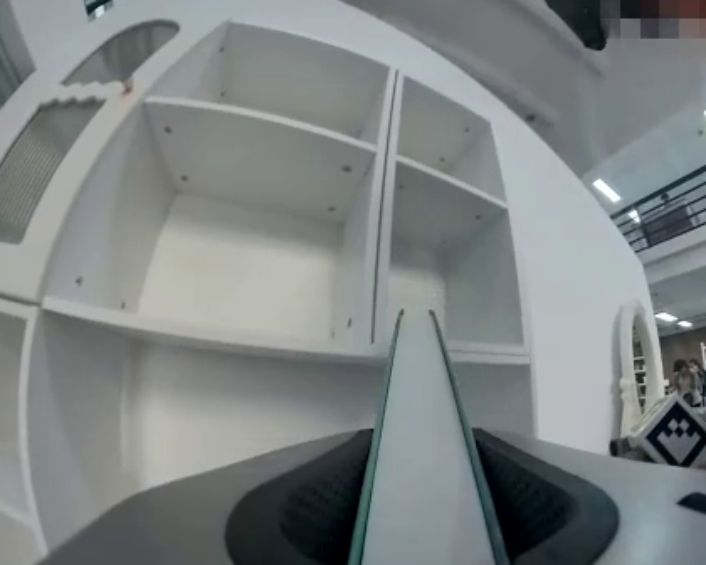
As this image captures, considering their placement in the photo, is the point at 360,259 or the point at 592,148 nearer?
the point at 360,259

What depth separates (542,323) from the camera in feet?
2.220

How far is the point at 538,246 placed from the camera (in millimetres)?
797

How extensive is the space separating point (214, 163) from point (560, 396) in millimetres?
1121

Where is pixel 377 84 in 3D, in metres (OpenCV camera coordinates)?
(0.034, -0.483, 0.546)

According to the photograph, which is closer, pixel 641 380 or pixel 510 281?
pixel 510 281

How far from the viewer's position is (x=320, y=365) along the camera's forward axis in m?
0.539

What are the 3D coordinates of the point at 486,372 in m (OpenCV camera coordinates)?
(0.267, 0.185, 0.447)

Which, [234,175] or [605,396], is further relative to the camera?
[605,396]

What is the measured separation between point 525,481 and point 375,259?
0.299 metres

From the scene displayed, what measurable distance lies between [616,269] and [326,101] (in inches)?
67.23

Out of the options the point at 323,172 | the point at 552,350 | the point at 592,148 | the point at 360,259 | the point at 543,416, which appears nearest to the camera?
the point at 360,259

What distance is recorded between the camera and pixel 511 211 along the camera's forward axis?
457mm

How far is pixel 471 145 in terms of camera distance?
2.072 feet

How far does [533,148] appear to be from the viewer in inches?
43.87

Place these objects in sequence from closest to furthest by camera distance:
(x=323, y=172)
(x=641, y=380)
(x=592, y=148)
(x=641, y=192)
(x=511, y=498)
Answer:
(x=511, y=498)
(x=323, y=172)
(x=641, y=380)
(x=641, y=192)
(x=592, y=148)

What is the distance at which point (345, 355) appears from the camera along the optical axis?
0.970 ft

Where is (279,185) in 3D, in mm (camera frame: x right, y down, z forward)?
(-150, -191, 508)

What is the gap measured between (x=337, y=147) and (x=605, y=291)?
1397 millimetres

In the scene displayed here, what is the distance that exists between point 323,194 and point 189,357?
16.89 inches

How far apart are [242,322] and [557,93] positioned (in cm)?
481.9

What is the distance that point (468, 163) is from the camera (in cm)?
63.3

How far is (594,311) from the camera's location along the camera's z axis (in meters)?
0.790
